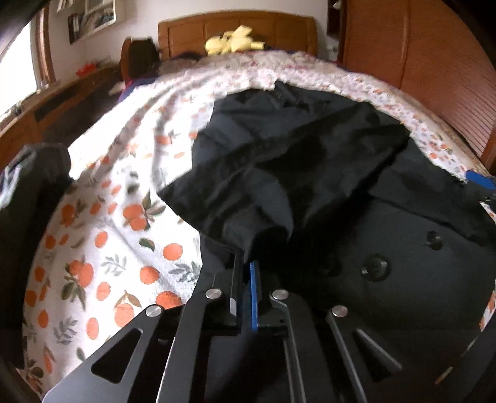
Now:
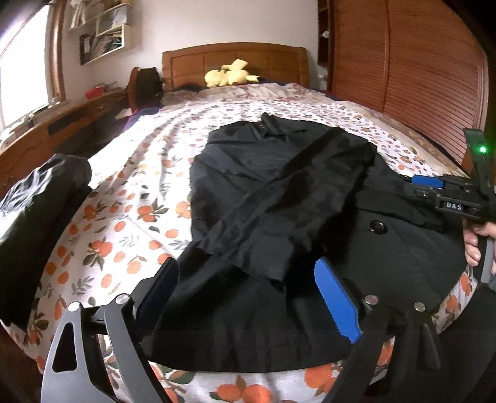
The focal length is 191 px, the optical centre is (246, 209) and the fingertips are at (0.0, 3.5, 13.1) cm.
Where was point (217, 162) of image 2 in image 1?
[229, 138]
